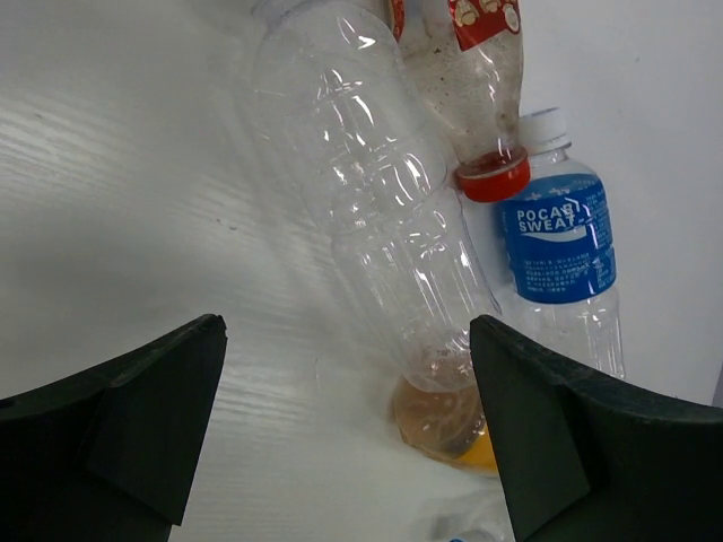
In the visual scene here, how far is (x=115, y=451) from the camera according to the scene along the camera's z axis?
8.6 cm

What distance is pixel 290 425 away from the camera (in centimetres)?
22.4

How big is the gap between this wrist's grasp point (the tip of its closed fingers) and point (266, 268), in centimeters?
7.2

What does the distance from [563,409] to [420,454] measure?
21.8 cm

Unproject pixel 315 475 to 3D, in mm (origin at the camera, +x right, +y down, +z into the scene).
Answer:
(-26, 107, 237)

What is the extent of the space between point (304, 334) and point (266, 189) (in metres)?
0.07

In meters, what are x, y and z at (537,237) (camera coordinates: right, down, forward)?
(0.102, -0.024, 0.261)

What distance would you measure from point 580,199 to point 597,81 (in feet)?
0.52

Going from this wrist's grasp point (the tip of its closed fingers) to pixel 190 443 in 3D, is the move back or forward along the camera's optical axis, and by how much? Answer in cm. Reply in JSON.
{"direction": "back", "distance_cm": 2.7}

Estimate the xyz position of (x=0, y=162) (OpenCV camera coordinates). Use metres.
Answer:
(-0.122, -0.039, 0.146)

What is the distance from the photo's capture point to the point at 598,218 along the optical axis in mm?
254

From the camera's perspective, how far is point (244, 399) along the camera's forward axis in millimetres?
208

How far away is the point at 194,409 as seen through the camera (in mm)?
126

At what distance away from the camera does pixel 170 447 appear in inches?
4.31

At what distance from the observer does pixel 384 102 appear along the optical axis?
18.0cm

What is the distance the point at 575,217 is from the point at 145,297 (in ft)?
0.74

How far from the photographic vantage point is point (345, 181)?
19.3 centimetres

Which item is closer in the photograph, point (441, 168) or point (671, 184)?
point (441, 168)

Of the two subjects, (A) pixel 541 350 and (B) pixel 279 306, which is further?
(B) pixel 279 306

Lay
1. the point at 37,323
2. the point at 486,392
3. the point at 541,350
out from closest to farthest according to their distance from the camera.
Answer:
the point at 541,350
the point at 486,392
the point at 37,323

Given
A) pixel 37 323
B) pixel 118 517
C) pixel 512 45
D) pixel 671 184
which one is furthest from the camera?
pixel 671 184

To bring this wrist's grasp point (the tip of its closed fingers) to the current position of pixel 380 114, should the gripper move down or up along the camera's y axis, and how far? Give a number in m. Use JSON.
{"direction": "up", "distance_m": 0.083}

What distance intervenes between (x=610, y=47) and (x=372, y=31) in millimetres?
279

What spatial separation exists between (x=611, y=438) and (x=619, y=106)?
39.1 cm

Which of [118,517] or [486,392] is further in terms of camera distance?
[486,392]

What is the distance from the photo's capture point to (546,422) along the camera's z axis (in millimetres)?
91

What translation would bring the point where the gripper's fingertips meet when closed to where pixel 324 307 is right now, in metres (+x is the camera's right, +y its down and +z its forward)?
(-0.015, -0.001, 0.077)
